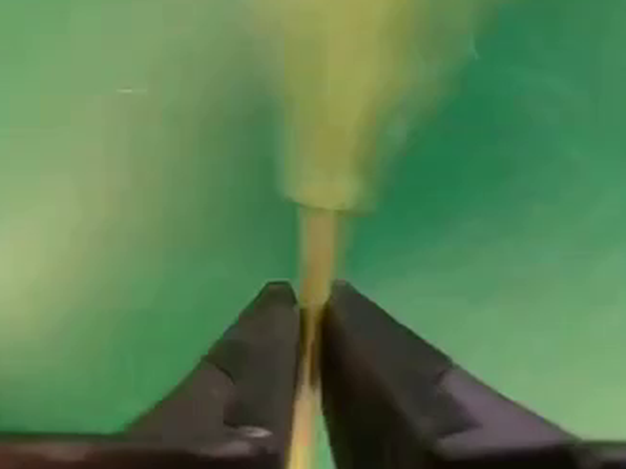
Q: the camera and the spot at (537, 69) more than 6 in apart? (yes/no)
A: no
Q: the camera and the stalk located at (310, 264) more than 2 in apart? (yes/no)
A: yes
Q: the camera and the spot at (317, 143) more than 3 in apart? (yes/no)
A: yes
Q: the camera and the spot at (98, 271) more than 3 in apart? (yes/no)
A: yes
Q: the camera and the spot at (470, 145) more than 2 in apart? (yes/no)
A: yes
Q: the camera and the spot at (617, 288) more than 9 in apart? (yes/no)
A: no
